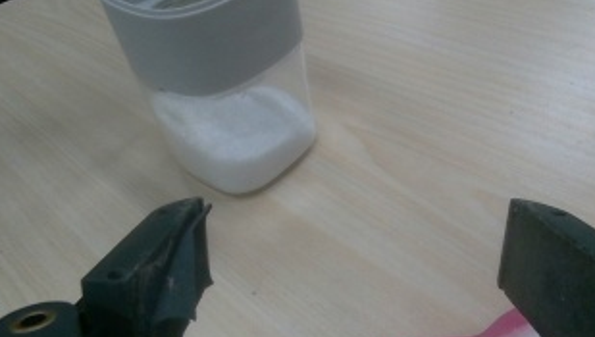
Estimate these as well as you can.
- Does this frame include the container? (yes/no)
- yes
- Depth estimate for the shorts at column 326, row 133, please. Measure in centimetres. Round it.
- no shorts in view
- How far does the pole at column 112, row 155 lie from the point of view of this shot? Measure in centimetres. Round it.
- not visible
